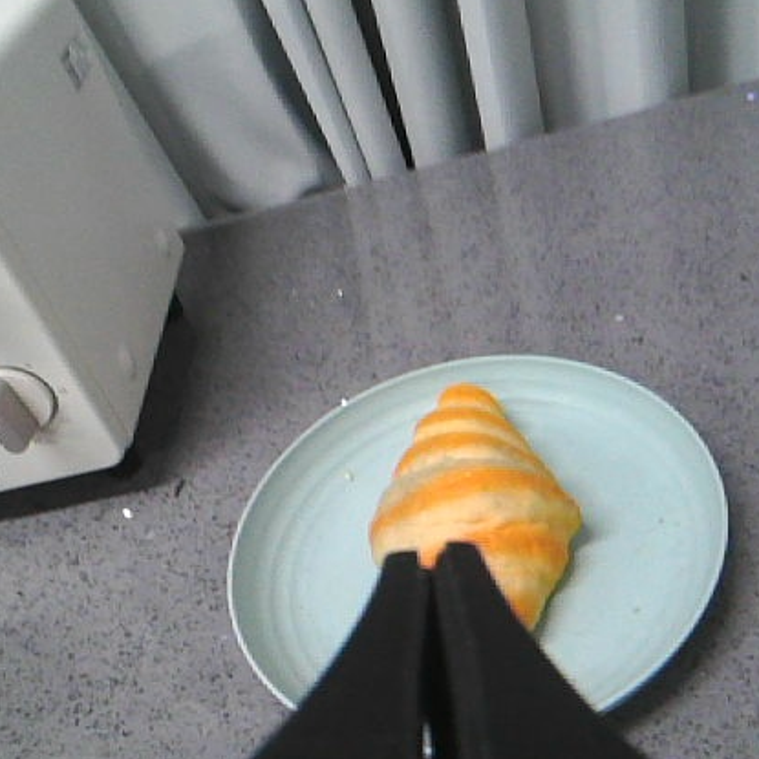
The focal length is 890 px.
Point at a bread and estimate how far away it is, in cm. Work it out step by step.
Pixel: (470, 481)
Edge pixels: (399, 462), (572, 537)
Span in pixels = √((572 − 399)² + (537 − 462)²) = 189 px
Actual span ≈ 7.7 cm
Distance from the camera = focal length × actual span / span in pixels = 890 × 7.7 / 189 = 36.3 cm
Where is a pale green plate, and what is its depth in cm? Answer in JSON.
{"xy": [637, 467], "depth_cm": 38.6}
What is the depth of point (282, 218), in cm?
66.1
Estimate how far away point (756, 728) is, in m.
0.30
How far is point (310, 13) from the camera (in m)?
0.60
